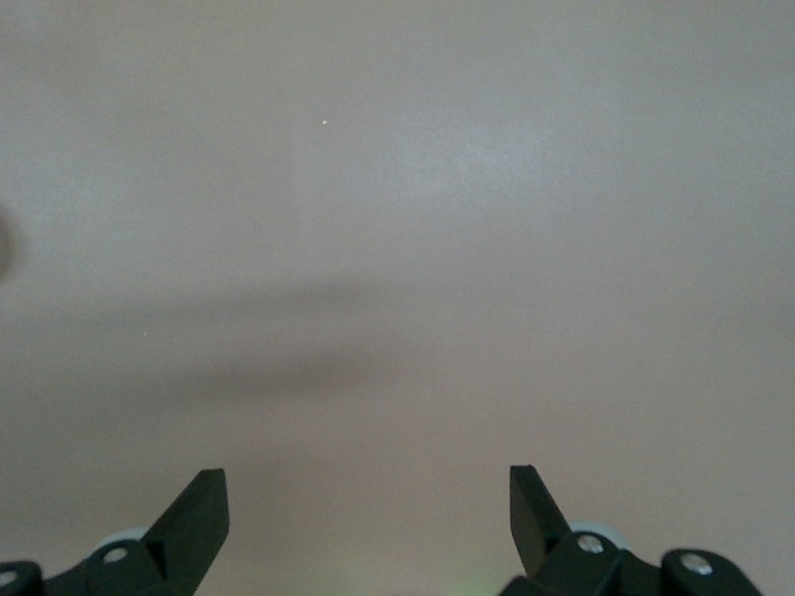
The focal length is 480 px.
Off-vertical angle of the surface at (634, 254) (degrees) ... 90
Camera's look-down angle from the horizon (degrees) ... 81
